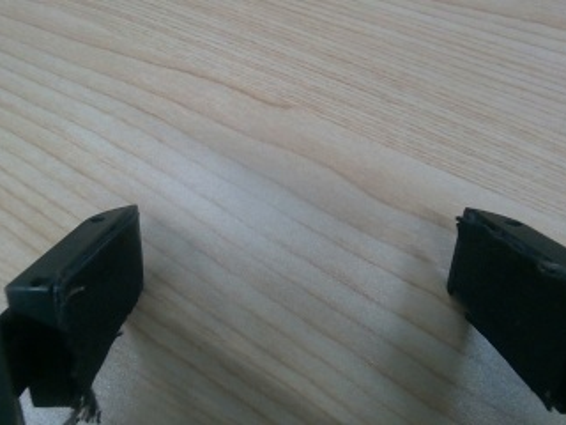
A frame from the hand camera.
For the surface at (492, 124) and the surface at (198, 300), how much farther from the camera is the first in centimetres? Number only.
3.1
What's the straight distance from the surface at (52, 75) over to the surface at (349, 266) in centimetres? Number only.
12.3
Does the surface at (349, 266) appear closer to the camera than the surface at (52, 75) in this picture?
Yes
Find the distance between the surface at (43, 355) and the surface at (198, 300). In centimetres, please. Number only.
4.4
Checking: how far is the surface at (547, 358) from my camera right now in centimetres? Number only.
6.8
Is it the surface at (377, 268) or the surface at (43, 355) that's farther from the camera?
surface at (377, 268)
I need the actual distance from the surface at (547, 358) to the surface at (377, 268), not the on-screen one. In centimetres, please. Number only.
4.7
